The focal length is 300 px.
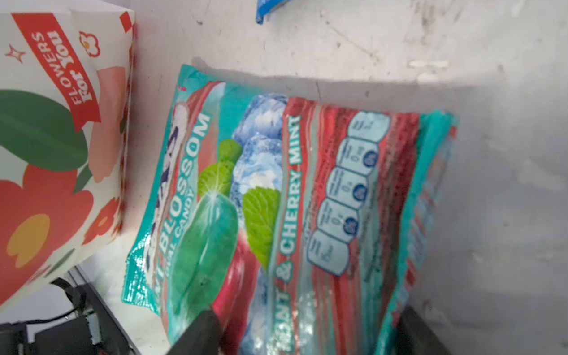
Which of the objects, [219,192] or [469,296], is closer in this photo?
[469,296]

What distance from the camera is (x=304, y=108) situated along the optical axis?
0.321 ft

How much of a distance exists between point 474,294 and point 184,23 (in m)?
0.192

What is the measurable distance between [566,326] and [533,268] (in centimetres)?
1.2

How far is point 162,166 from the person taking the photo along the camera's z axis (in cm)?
16.7

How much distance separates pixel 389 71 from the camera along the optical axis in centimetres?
8.9

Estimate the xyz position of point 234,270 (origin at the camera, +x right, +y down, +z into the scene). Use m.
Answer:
(-0.016, 0.029, 0.107)

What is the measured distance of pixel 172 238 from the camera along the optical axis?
13.5cm

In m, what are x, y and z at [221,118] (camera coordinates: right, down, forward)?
(-0.025, -0.024, 0.126)

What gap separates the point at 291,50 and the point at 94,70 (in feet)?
0.537

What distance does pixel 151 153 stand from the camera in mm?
246

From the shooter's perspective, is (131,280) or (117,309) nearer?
(131,280)

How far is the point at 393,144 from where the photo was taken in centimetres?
7.4

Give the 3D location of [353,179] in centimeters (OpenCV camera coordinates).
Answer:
(1.8, 0.0, 7.9)

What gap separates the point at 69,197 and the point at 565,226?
0.891ft

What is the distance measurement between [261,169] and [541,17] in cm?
8.5

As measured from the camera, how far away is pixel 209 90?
0.140 metres

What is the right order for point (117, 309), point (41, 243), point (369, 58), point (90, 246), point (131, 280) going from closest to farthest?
point (369, 58), point (131, 280), point (41, 243), point (90, 246), point (117, 309)

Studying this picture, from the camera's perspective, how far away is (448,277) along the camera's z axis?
8.6cm

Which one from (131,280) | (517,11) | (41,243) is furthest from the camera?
(41,243)

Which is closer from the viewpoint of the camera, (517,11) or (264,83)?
(517,11)

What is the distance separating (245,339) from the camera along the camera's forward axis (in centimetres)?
9.7

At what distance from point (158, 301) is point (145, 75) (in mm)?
166
